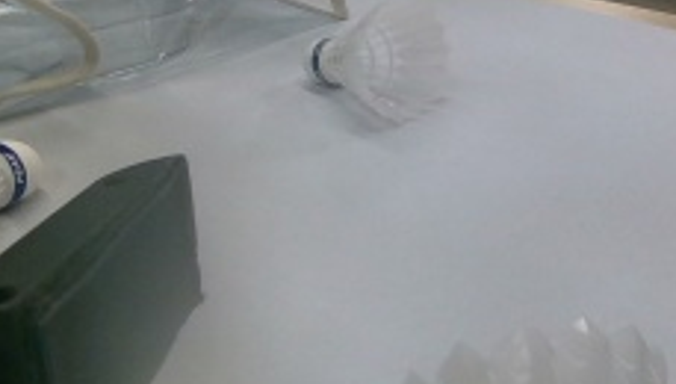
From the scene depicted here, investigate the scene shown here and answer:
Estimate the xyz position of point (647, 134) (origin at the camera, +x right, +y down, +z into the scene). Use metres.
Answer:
(0.150, -0.027, 0.292)

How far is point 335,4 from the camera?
1.498ft

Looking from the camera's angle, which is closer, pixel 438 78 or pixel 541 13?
pixel 438 78

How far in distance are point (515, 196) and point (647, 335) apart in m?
0.083

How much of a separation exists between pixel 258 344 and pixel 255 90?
0.196 metres

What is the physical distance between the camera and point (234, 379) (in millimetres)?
191

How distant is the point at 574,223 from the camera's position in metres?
0.239

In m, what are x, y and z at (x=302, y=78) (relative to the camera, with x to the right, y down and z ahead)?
(-0.020, -0.067, 0.376)

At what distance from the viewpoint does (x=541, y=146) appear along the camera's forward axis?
291 millimetres

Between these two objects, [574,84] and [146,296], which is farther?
[574,84]

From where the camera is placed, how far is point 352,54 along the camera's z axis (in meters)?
0.341

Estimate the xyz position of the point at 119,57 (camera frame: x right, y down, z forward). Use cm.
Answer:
(-12.7, -8.0, 39.3)

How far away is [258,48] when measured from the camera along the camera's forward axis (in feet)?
1.380

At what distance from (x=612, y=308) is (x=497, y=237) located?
5.1cm

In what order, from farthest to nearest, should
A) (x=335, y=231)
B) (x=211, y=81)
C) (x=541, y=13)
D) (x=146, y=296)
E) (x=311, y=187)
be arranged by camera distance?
(x=541, y=13) > (x=211, y=81) > (x=311, y=187) > (x=335, y=231) > (x=146, y=296)

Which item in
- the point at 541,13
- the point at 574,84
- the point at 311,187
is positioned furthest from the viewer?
the point at 541,13

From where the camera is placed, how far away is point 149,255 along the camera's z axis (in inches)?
2.79

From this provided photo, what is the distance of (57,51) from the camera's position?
411 mm

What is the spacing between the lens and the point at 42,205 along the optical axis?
11.01 inches

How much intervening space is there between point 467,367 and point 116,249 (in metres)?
0.141

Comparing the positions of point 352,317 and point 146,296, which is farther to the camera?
point 352,317

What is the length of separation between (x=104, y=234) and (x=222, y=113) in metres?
0.284

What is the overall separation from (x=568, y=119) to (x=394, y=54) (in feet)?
0.330
